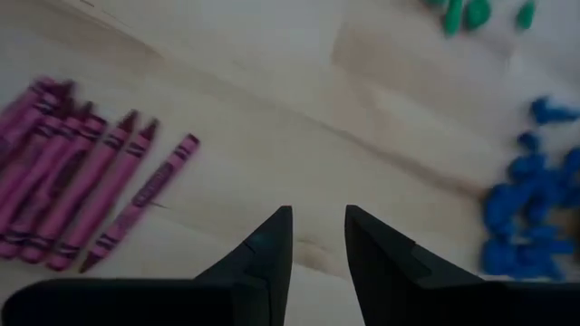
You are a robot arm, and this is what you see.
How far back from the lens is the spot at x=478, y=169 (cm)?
The spot at x=478, y=169 sits about 22.1 cm away.
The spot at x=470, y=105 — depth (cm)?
It's roughly 22.9 cm from the lens.
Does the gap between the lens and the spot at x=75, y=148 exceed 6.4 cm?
yep
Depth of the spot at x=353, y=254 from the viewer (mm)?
It's roughly 94 mm from the lens.
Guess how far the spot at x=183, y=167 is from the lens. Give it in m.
It's about 0.176 m away.
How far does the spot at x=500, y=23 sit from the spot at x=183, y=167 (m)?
Roughly 0.283 m.
